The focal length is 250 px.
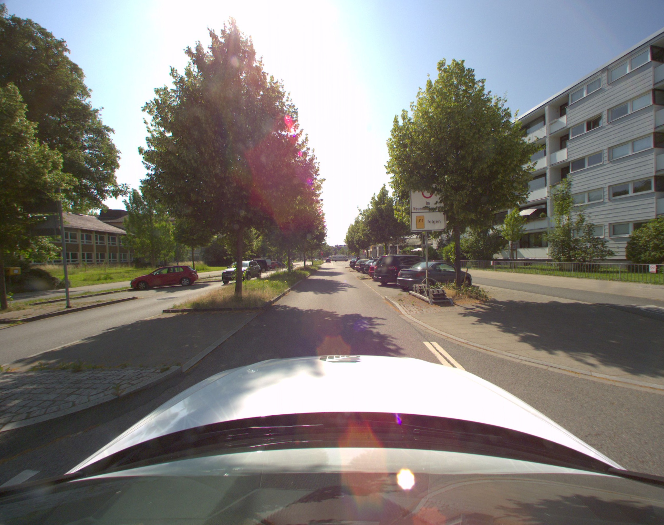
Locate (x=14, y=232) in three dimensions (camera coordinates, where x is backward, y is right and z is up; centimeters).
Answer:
(-839, -1088, 93)

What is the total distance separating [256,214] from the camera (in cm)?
825

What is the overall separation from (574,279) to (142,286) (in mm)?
24385

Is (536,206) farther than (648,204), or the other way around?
(536,206)

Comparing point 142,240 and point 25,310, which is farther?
point 142,240

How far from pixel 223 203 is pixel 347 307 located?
16.3 feet

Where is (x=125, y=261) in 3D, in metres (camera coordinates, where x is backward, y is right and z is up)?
(-56.83, -48.28, 0.01)

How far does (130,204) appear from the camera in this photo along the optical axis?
38.9 meters

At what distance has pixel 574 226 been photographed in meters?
17.2

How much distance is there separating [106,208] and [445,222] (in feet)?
95.4

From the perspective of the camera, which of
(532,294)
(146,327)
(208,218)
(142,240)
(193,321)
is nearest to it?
(146,327)

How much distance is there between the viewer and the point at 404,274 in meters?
11.3

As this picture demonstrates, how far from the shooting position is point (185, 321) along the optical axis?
232 inches

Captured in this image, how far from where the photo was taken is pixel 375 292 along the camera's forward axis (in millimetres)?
10725

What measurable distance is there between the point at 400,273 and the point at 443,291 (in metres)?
3.85

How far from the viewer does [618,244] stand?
17199 millimetres

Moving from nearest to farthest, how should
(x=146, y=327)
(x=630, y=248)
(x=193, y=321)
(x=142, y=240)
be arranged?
(x=146, y=327)
(x=193, y=321)
(x=630, y=248)
(x=142, y=240)

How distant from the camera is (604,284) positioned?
971 cm

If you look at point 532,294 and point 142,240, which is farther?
point 142,240

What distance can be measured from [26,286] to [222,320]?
61.9 feet

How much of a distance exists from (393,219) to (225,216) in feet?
44.4

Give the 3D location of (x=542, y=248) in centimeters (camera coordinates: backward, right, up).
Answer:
(-2256, 1870, 115)

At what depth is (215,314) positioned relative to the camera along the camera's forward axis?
22.3 ft
